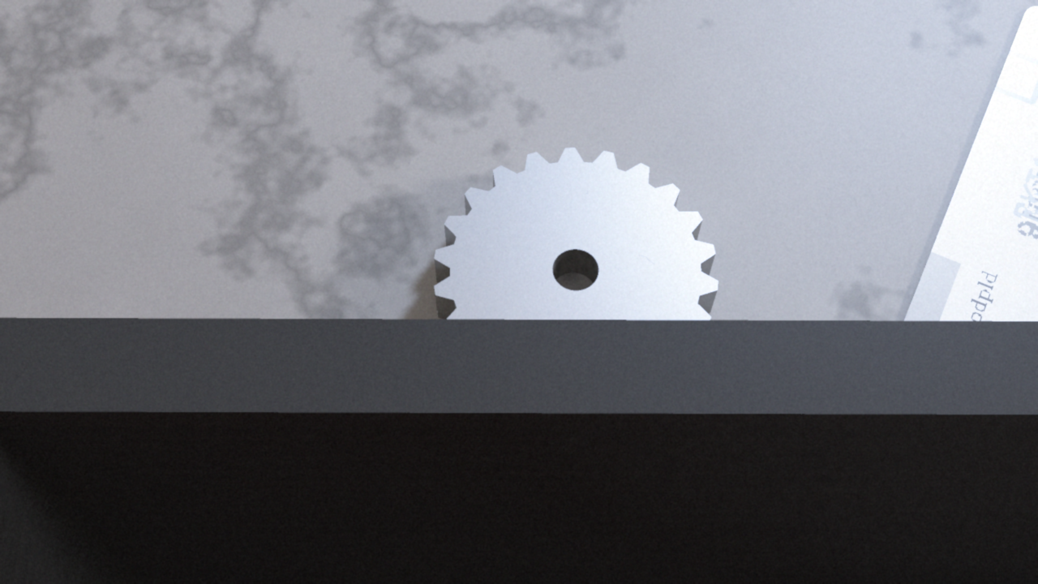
Query: what depth is the gear at column 576, row 236 at
(in m) Number only.
Result: 0.254
Query: What's the camera depth reading for the spot at pixel column 486, row 221 in m? Number only.
Result: 0.255
Query: Distance of the spot at pixel column 110, row 352 from camera < 0.05 meters? Answer yes or no.
Result: No
